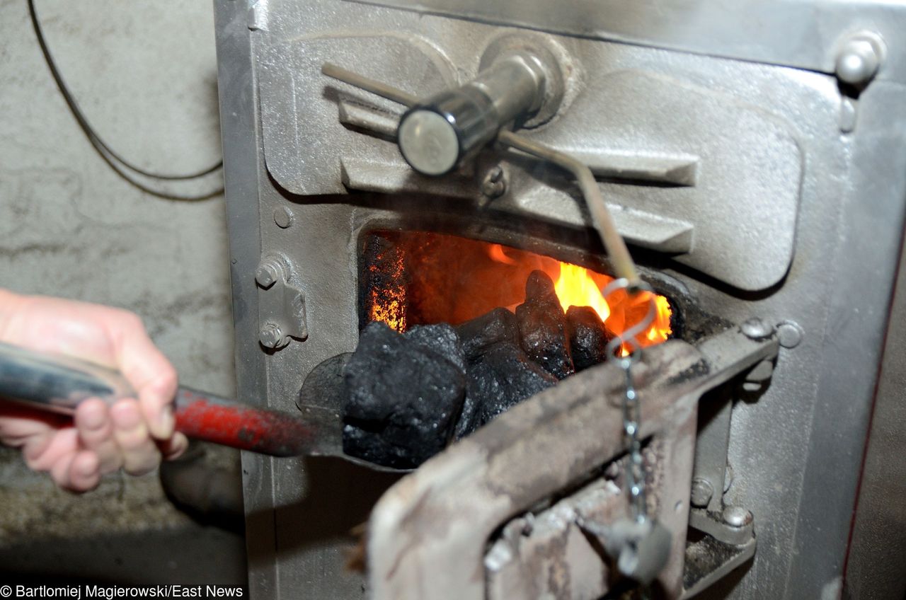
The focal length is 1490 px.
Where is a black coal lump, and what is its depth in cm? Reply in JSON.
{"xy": [401, 395], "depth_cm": 101.0}
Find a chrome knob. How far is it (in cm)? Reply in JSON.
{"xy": [471, 114], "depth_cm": 93.4}
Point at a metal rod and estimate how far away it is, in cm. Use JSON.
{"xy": [538, 152], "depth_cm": 97.1}
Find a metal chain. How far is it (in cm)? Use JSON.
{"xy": [633, 442], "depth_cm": 87.8}
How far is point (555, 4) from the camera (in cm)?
98.6
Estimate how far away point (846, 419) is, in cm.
99.2
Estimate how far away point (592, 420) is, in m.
0.87
